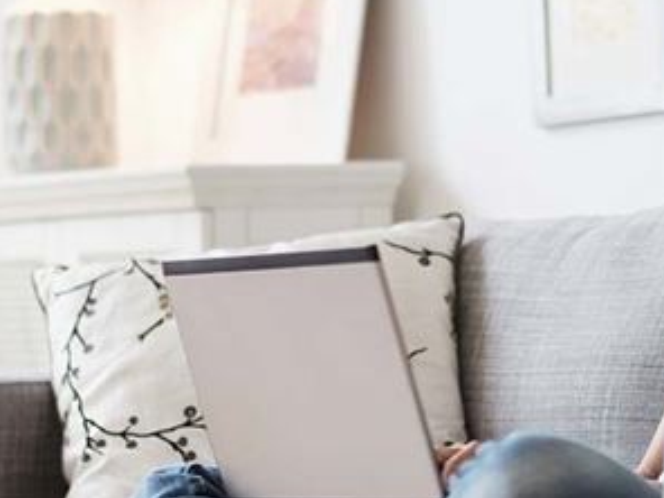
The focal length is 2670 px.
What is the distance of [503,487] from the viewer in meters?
2.14

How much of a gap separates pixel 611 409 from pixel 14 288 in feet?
4.61

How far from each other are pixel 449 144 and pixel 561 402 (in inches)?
38.0

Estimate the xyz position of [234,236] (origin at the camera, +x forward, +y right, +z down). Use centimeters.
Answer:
(375, -14, -2)

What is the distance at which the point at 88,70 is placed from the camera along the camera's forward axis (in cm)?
411

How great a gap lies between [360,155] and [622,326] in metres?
1.17

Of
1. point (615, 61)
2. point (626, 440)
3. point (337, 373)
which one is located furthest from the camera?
point (615, 61)

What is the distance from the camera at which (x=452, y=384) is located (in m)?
3.13

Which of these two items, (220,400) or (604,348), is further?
(604,348)

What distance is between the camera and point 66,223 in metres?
3.98

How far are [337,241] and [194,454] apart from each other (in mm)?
316

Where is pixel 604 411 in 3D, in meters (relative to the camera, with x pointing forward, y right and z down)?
(2.92, 0.30, 0.18)

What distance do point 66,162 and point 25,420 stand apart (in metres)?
0.88

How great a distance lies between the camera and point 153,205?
3.80 meters

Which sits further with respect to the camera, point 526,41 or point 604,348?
point 526,41

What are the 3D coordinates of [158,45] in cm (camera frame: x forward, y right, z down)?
(440, -28, -33)

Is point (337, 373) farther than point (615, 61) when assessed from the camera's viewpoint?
No

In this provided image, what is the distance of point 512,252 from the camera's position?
126 inches

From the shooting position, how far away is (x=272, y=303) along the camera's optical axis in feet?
7.76

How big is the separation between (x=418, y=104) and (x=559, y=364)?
1010mm

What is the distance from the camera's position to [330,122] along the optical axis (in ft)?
13.1

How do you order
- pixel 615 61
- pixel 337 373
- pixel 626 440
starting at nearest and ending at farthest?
pixel 337 373 < pixel 626 440 < pixel 615 61

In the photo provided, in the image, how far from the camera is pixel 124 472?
3121mm
